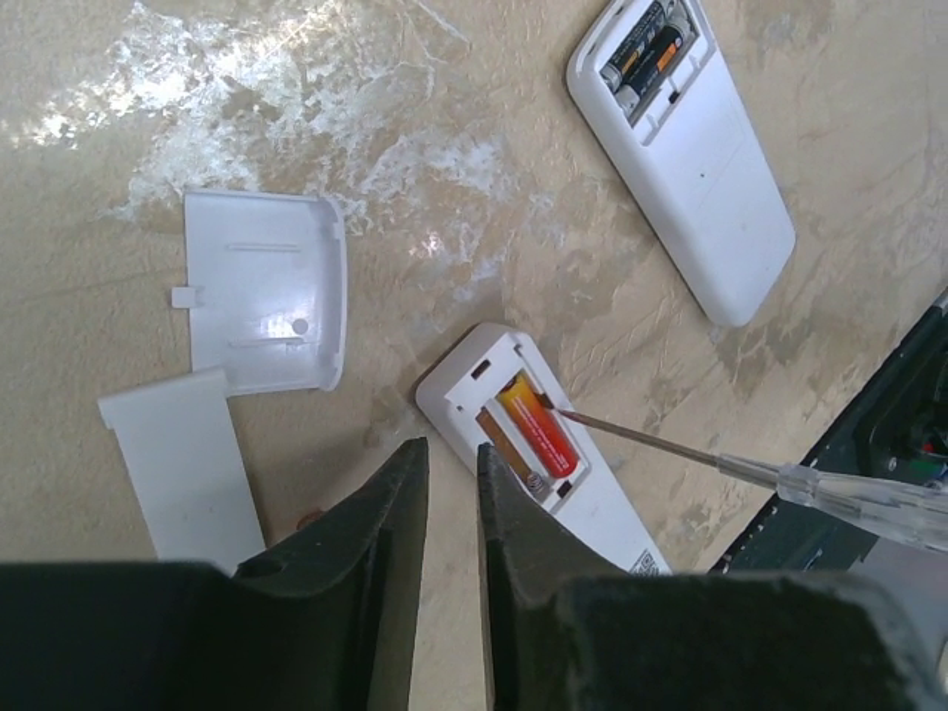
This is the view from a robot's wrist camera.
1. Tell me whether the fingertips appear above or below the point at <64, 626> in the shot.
The fingertips appear above the point at <64, 626> in the shot.
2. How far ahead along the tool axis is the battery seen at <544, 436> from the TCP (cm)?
2.1 cm more.
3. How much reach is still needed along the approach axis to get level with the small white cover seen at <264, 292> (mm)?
Approximately 26 mm.
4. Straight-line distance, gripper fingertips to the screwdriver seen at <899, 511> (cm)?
The gap is 9.9 cm.
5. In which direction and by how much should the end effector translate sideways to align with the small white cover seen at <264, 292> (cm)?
It's 4.5 cm left.
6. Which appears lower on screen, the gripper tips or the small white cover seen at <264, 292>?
In the picture, the gripper tips appear lower than the small white cover seen at <264, 292>.
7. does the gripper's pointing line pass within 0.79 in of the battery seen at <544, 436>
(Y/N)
N.
